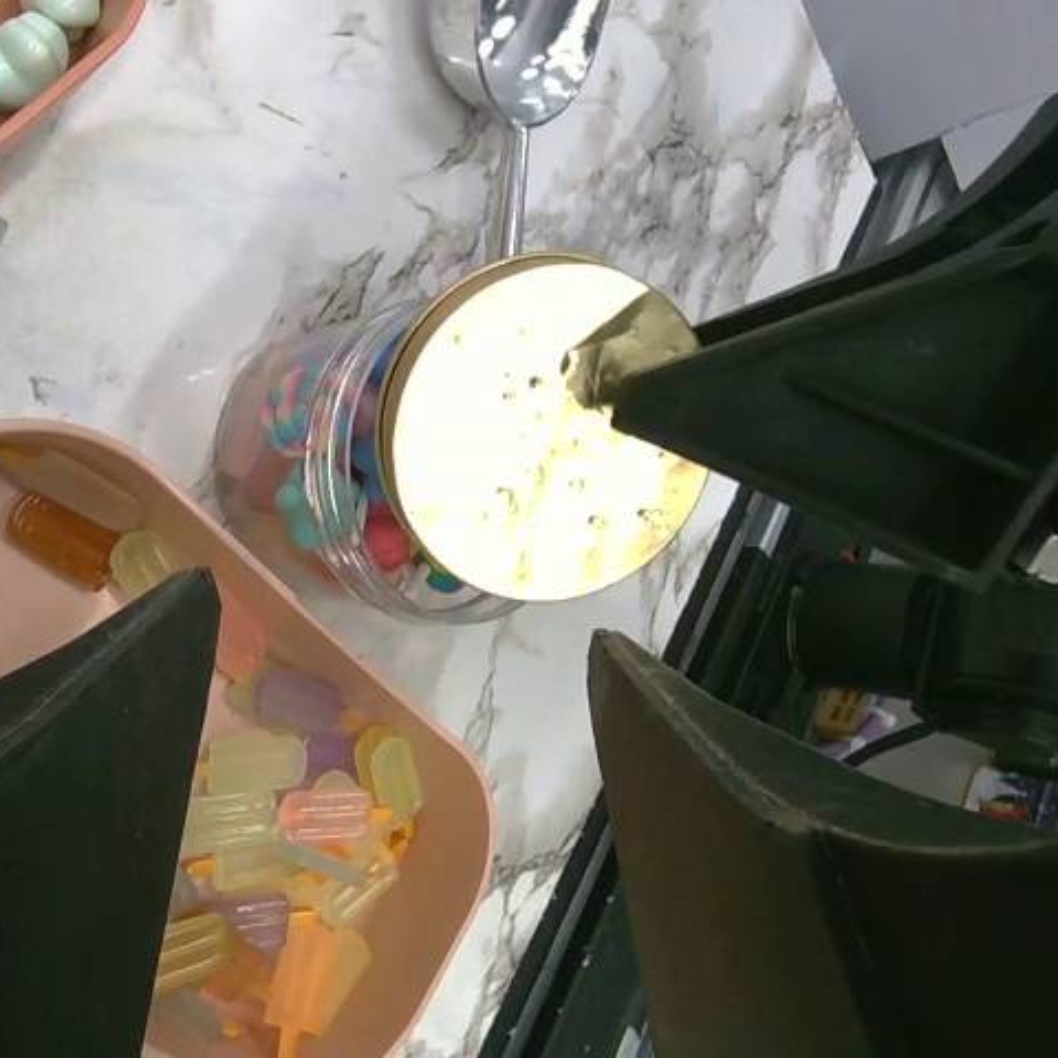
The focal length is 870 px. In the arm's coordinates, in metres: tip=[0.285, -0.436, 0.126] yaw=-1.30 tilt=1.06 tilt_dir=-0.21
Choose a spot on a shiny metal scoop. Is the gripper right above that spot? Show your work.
Shiny metal scoop: pixel (519, 56)
Spot straight below the gripper: (159, 613)
Gap right in the image ≈ 0.099 m
Gap up in the image ≈ 0.169 m
Image right, in the arm's axes = (cos(yaw), sin(yaw)) = (cos(-1.30), sin(-1.30)) = (0.267, -0.964)
Image up, in the arm's axes = (-sin(yaw), cos(yaw)) = (0.964, 0.267)
Move = gap right * image right + gap up * image up = 0.099 * (0.267, -0.964) + 0.169 * (0.964, 0.267) = (0.189, -0.050) m
Goal = tip + move = (0.285, -0.436) + (0.189, -0.050) = (0.474, -0.486) m
Length of the move = sqrt(0.189^2 + (-0.050)^2) = 0.196 m
Lined up (within 0.02 m)? 0.196 >= 0.02, so no
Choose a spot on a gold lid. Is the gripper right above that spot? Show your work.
Gold lid: pixel (512, 483)
Spot straight below the gripper: (159, 613)
Gap right in the image ≈ 0.044 m
Gap up in the image ≈ 0.031 m
Image right, in the arm's axes = (cos(yaw), sin(yaw)) = (cos(-1.30), sin(-1.30)) = (0.267, -0.964)
Image up, in the arm's axes = (-sin(yaw), cos(yaw)) = (0.964, 0.267)
Move = gap right * image right + gap up * image up = 0.044 * (0.267, -0.964) + 0.031 * (0.964, 0.267) = (0.042, -0.034) m
Goal = tip + move = (0.285, -0.436) + (0.042, -0.034) = (0.327, -0.470) m
Length of the move = sqrt(0.042^2 + (-0.034)^2) = 0.054 m
Lined up (within 0.02 m)? 0.054 >= 0.02, so no
